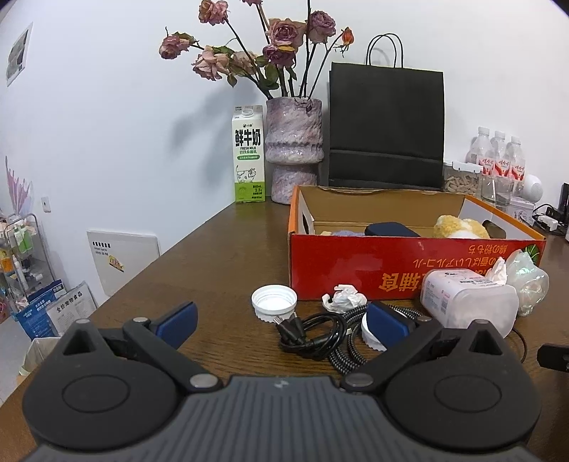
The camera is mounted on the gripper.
In this picture, how far from the camera is pixel x=311, y=225? Report lengths in centimeters. Round it. Tell me briefly.
About 42 cm from the camera.
Depth ordering question: pixel x=226, y=26 in front of pixel x=389, y=253 relative to the camera?
no
Which one is more in the foreground, pixel x=141, y=104 or pixel x=78, y=298? Tell me briefly.
Pixel x=141, y=104, by the look of it.
I want to know how far pixel x=432, y=268 is from the camera. Report lengths in centimeters. Round it. Tell me briefly.
The depth is 23 cm.
